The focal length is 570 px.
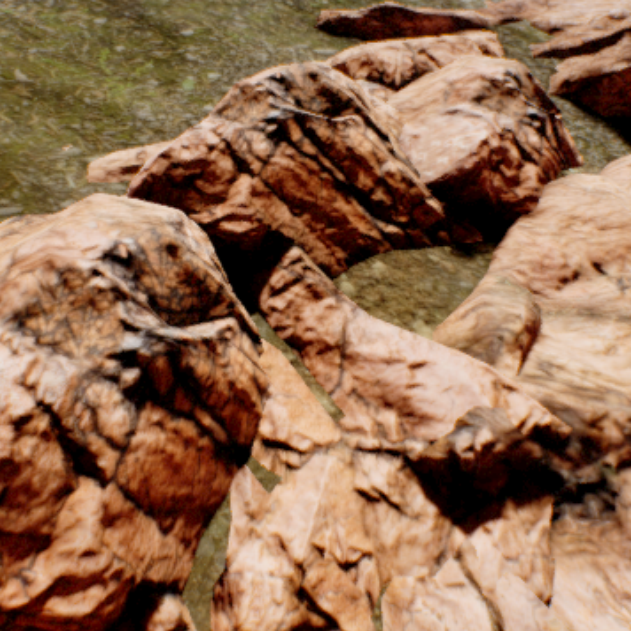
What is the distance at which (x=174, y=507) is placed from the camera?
1854 cm

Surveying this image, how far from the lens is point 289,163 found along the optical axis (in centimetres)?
2809

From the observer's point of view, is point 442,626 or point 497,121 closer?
point 442,626

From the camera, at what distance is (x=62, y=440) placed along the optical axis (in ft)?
52.7

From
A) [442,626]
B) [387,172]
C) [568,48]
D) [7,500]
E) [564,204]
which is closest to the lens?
[7,500]

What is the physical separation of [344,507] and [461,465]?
441cm

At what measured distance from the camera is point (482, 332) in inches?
1002

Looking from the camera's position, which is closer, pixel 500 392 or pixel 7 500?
pixel 7 500

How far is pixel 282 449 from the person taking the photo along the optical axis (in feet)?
72.3

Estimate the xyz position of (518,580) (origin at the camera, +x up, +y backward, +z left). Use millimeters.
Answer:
(-8068, -19650, -6257)

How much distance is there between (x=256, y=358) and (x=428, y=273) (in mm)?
11162

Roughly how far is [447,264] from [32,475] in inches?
888

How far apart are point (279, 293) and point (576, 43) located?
44171mm

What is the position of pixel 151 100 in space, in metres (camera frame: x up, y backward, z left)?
(14.80, -36.52, 11.26)

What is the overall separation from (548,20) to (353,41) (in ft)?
74.8

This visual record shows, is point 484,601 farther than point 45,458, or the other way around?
point 484,601

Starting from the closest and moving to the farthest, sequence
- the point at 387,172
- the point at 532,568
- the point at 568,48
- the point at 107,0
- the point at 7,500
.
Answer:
1. the point at 7,500
2. the point at 532,568
3. the point at 387,172
4. the point at 107,0
5. the point at 568,48

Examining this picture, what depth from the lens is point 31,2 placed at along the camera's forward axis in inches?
1661

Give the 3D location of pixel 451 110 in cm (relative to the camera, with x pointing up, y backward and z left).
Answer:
(1353, -3627, -887)

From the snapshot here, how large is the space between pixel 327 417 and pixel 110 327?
9643 millimetres

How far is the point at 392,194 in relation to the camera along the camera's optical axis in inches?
1213

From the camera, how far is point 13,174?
28563 millimetres

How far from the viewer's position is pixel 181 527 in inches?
740
